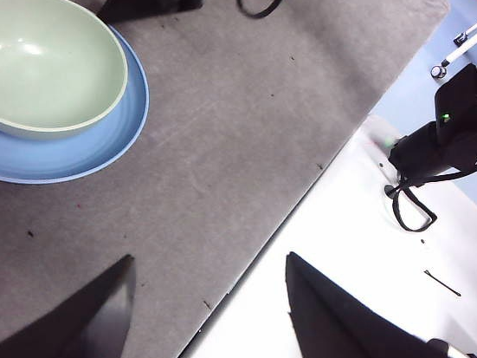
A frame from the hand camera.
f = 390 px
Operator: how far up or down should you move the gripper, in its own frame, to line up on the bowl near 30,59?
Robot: up by 1.5 in
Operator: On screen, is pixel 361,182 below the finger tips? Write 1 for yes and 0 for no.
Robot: 0
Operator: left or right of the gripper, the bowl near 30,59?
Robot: left
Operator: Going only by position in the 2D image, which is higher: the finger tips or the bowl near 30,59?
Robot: the bowl near 30,59
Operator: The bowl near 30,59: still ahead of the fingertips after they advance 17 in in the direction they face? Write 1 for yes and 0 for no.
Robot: 0
